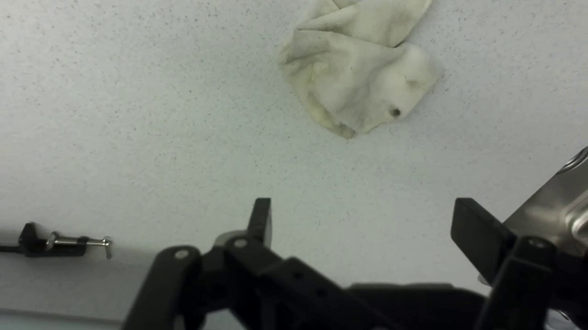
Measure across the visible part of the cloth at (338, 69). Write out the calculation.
True size ≈ 19.0 cm
Edge pixels: (280, 69), (442, 69)
Apparent size = 442 − 280 = 162 px
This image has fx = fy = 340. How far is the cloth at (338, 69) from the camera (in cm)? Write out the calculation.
Distance from the camera = focal length × true size ÷ apparent size = 340 × 19.0 ÷ 162 = 39.9 cm
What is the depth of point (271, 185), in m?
0.494
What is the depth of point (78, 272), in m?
0.599
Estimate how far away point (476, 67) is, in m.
0.399
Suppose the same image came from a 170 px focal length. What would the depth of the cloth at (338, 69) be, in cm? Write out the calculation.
Distance from the camera = focal length × true size ÷ apparent size = 170 × 19.0 ÷ 162 = 19.9 cm
